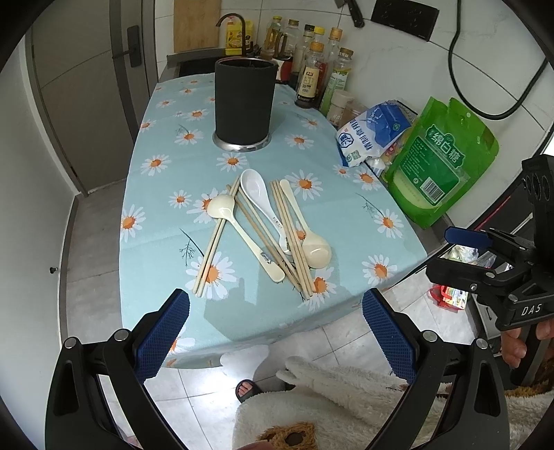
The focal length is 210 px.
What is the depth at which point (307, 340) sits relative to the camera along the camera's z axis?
3.352 feet

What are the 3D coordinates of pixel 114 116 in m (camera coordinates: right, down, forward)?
(-1.079, -0.755, 0.941)

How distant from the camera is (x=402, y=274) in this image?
0.980 feet

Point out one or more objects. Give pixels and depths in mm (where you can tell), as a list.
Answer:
- blue-white salt bag (372,135): 377 mm
- daisy-print tablecloth (166,222): 276 mm
- upright black cylindrical holder (245,100): 298 mm
- green sugar bag (440,163): 268 mm
- door (87,104)
- white ceramic spoon (258,197): 309 mm

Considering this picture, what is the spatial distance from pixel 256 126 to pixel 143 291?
32.1cm

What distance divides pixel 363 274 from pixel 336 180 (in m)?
0.178

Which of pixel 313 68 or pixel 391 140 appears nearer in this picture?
pixel 391 140

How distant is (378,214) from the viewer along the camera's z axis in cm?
33.9

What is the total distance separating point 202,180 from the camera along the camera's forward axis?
32.8 centimetres

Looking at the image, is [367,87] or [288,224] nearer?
[288,224]

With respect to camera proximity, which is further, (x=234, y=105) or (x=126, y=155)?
(x=126, y=155)

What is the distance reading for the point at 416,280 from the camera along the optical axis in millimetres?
1285

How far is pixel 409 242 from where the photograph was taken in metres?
0.316

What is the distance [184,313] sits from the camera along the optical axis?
0.099 meters

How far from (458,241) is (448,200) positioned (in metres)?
0.158

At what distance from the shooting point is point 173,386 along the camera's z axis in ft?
2.539

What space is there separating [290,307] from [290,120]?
429mm

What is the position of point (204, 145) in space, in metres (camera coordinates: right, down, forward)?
(-0.145, -0.170, 0.379)
